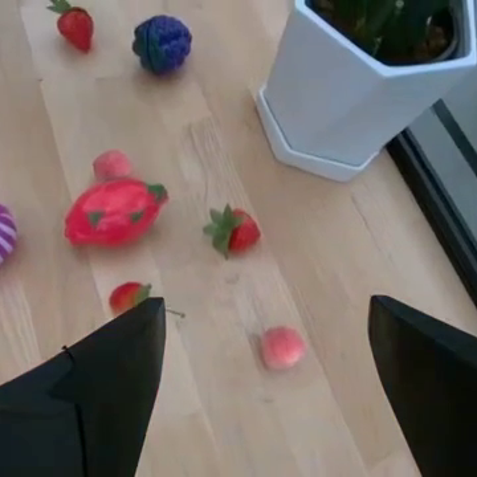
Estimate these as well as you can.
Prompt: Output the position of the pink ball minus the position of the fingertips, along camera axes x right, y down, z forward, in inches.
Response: (1.3, 2.2, 7.6)

